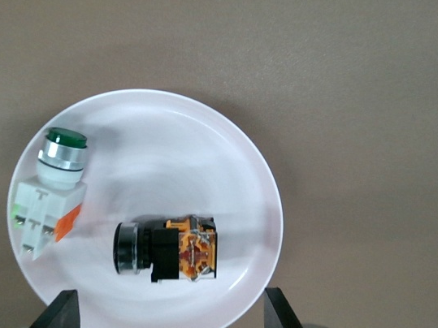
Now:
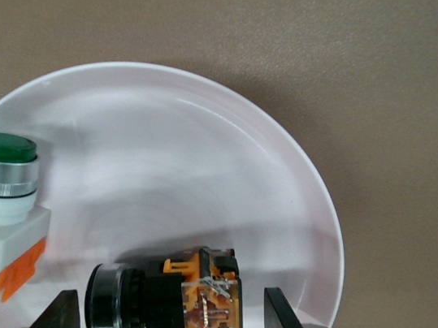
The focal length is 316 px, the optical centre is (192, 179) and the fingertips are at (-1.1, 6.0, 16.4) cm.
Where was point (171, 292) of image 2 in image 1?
[172, 239]
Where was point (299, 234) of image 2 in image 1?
[256, 208]
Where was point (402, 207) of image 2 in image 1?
[324, 194]
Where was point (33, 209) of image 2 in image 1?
[79, 182]
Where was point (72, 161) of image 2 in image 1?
[106, 151]
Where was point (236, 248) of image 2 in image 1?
[214, 217]
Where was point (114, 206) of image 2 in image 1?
[132, 184]
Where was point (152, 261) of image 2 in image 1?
[157, 222]
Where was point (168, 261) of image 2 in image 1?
[169, 221]
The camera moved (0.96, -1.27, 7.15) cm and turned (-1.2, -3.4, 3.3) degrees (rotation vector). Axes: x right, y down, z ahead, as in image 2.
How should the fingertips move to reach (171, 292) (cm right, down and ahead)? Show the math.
Same point in image 1: (172, 239)
Lens distortion: small
Corrected for the turn = (172, 239) rotated by (1.2, 3.4, -3.3) degrees = (194, 233)
Shift in y = 233 - 292 = -59 px
Pixels from centre = 233 - 179 = 54 px
Depth = (focal length * move down - pixels from centre * move ahead) / shift = (316 * (-1.27) - 54 * 7.15) / (-59) = (-401.32 - 386.1) / (-59) = -787.42 / (-59) = 13.3 cm
Right of the camera = (x - centre x) * depth / focal length = (171 - 192) * 13.3 / 316 = -0.9 cm
Down from the camera = (y - centre y) * depth / focal length = (292 - 179) * 13.3 / 316 = 4.8 cm
From the fingertips = (right, down, depth) - fingertips = (-0.9, 4.8, 13.3) - (-1.1, 6.0, 16.4) = (0.2, -1.2, -3.1) cm
Between the fingers? maybe
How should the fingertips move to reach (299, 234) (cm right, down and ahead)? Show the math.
Same point in image 1: (256, 208)
Lens distortion: small
Corrected for the turn = (256, 208) rotated by (1.2, 3.4, -3.3) degrees = (277, 197)
Shift in y = 197 - 234 = -37 px
Pixels from centre = 197 - 179 = 18 px
Depth = (focal length * move down - pixels from centre * move ahead) / shift = (316 * (-1.27) - 18 * 7.15) / (-37) = (-401.32 - 128.7) / (-37) = -530.02 / (-37) = 14.3 cm
Right of the camera = (x - centre x) * depth / focal length = (299 - 192) * 14.3 / 316 = 4.8 cm
Down from the camera = (y - centre y) * depth / focal length = (234 - 179) * 14.3 / 316 = 2.5 cm
From the fingertips = (right, down, depth) - fingertips = (4.8, 2.5, 14.3) - (-1.1, 6.0, 16.4) = (5.9, -3.5, -2.1) cm
Between the fingers? no
